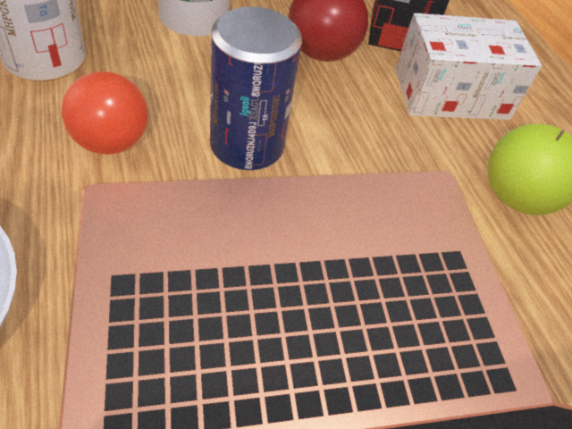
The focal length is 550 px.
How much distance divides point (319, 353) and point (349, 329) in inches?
1.12

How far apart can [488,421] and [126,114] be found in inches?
12.99

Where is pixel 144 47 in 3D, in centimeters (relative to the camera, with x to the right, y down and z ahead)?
(-14.4, -17.0, 55.7)

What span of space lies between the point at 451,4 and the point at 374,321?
18.68 inches

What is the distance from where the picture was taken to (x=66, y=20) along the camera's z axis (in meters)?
0.478

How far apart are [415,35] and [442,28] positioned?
2.7 centimetres

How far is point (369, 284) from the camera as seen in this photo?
1.326 feet

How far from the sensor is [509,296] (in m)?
0.428

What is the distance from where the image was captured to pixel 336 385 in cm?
35.7

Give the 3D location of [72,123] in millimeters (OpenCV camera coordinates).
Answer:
(-163, -70, 423)

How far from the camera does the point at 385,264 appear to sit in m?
0.416

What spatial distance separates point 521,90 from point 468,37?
0.074 m

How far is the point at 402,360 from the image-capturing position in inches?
14.62

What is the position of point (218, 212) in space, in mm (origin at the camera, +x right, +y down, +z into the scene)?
(-52, -2, 429)

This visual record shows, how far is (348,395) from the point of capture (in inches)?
13.90

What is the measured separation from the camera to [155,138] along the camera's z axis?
0.484m

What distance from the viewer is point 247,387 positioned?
34.9 centimetres
